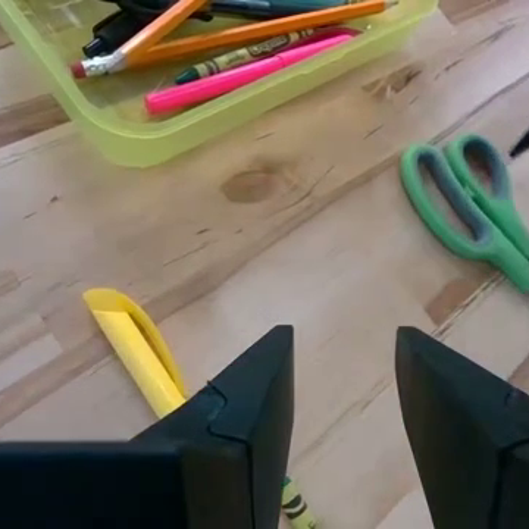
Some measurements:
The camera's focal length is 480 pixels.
For the yellow highlighter at [125, 324] to get to the scissors at [498, 243], it must be dragged across the image to the right.
In image terms, the vertical direction the scissors at [498, 243] must move to reach the yellow highlighter at [125, 324] is down.
Given the location of the scissors at [498, 243], the move that brings the green crayon at [243, 56] there in camera terms is 14cm right, 9cm down and 2cm forward.
To line up with the orange pencil at [172, 50], the gripper should sidestep left.
The orange pencil at [172, 50] is the target; the vertical direction the yellow highlighter at [125, 324] needs to travel in the image is up.
